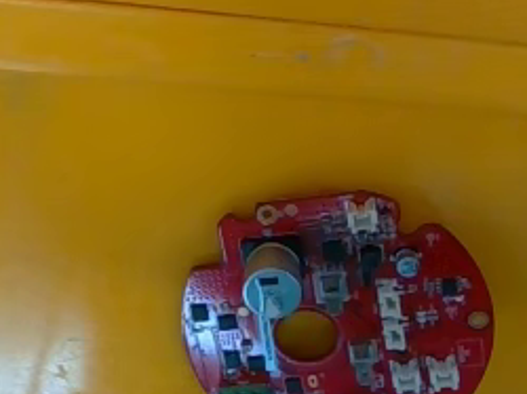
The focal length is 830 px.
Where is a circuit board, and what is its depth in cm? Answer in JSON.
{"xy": [405, 325], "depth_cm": 24.2}
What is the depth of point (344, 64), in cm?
16.0
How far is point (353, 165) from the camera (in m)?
0.239
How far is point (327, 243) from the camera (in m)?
0.237
